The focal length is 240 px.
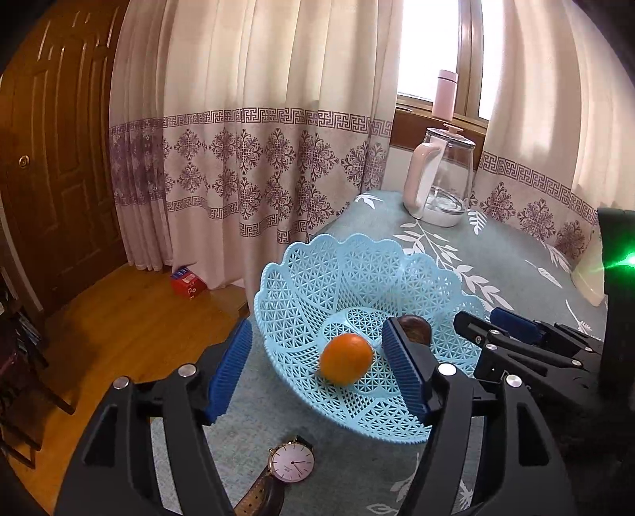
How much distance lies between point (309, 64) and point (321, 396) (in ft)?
2.510

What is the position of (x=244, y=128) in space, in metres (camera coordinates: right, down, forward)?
(-0.220, -0.408, 0.657)

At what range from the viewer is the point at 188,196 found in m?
1.020

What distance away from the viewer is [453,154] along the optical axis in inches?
15.52

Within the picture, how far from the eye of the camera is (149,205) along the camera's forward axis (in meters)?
1.089

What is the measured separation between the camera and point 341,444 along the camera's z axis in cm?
14.1

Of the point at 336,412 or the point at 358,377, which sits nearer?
the point at 336,412

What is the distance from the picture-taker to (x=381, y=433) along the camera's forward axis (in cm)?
11.4

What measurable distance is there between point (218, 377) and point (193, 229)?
1179 millimetres

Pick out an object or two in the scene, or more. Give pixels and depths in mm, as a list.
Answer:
- rose-gold wristwatch [293, 463]: 118 mm

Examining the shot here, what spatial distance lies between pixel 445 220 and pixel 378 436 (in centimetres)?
46.0

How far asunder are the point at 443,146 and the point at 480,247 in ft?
0.682

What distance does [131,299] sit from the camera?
1104 mm

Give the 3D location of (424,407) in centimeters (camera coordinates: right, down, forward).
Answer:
(3.5, 4.7, 6.2)

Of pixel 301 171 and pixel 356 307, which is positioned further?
pixel 301 171

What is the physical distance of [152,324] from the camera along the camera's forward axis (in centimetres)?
100.4

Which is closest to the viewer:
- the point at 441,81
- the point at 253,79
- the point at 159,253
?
the point at 441,81

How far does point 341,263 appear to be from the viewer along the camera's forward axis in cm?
26.2
